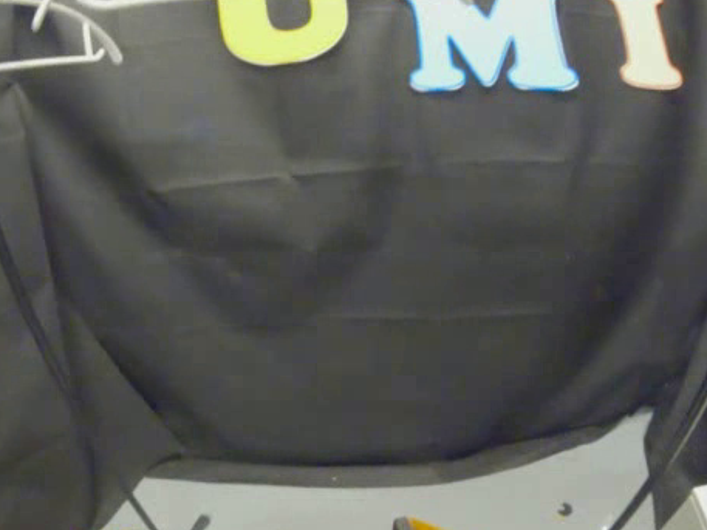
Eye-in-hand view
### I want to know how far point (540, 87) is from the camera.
Around 94 cm.

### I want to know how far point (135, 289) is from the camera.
Around 112 cm.

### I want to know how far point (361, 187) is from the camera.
Around 103 cm.

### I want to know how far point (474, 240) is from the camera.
Around 108 cm.

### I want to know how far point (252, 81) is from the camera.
Around 94 cm.

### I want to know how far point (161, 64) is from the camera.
Around 93 cm.

